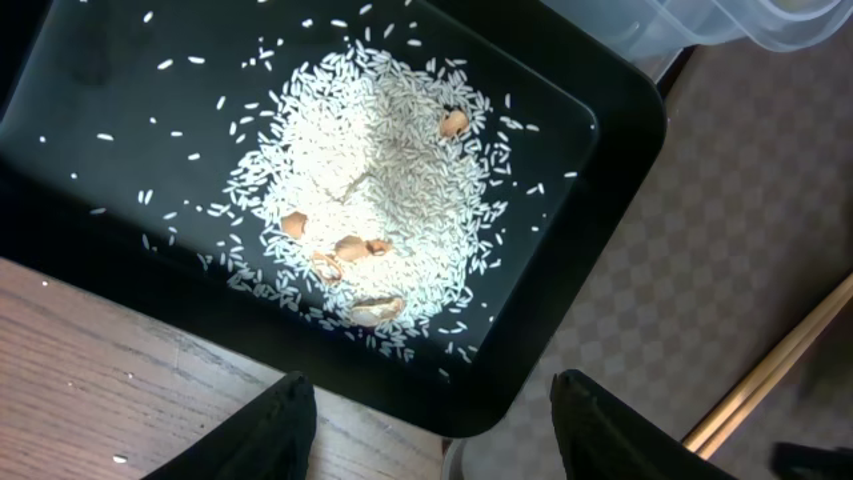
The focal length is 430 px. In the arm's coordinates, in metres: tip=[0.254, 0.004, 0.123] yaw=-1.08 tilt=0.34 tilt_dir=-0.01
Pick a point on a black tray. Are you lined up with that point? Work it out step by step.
Black tray: pixel (89, 88)
Where the gripper would land: (386, 266)
Offset right in the picture ≈ -0.131 m
Offset up in the picture ≈ 0.082 m
Picture right, in the arm's axes = (cos(yaw), sin(yaw)) = (cos(-1.08), sin(-1.08)) = (0.471, -0.882)
Picture up, in the arm's axes = (-sin(yaw), cos(yaw)) = (0.882, 0.471)
Move = offset right * picture right + offset up * picture up = -0.131 * (0.471, -0.882) + 0.082 * (0.882, 0.471) = (0.011, 0.154) m
New position = tip + move = (0.254, 0.004) + (0.011, 0.154) = (0.265, 0.158) m
Length of the move = sqrt(0.011^2 + 0.154^2) = 0.154 m
Lined up (within 0.02 m)? 0.154 >= 0.02, so no
